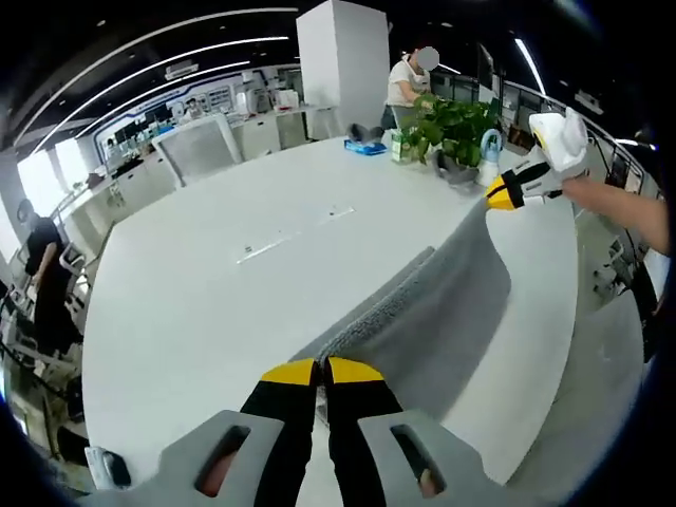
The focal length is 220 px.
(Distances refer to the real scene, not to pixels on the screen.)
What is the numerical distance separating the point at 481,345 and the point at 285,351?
0.271 meters

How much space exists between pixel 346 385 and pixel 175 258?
0.504m

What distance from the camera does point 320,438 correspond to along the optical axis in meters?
0.188

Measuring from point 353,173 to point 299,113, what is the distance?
11.176 ft

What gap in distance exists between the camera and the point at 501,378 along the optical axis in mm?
206

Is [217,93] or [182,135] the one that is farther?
[217,93]

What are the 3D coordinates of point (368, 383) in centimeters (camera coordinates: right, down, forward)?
(1.5, 5.2, 8.0)

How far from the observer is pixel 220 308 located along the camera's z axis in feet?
1.071

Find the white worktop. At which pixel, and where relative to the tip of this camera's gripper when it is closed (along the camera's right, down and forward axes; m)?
[211,285], offset (-0.214, 0.002, 0.239)

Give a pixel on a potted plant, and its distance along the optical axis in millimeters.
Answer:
(452, 125), 530 millimeters

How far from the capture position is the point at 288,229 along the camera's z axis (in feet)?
1.547

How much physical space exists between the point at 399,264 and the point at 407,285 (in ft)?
0.768

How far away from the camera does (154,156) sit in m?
1.666

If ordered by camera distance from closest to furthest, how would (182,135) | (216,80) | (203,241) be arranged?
(203,241)
(182,135)
(216,80)

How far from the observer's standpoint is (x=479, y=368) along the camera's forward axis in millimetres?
226

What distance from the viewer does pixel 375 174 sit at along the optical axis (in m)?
0.665

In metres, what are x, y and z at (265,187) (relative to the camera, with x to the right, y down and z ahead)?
(-0.200, -0.211, 0.639)

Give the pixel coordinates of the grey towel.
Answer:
[433, 301]

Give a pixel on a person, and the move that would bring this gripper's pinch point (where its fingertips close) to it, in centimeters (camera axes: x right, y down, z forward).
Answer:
(407, 85), offset (51.7, -121.6, 99.6)

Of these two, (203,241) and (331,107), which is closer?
(203,241)

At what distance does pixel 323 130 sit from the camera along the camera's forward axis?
3182 millimetres
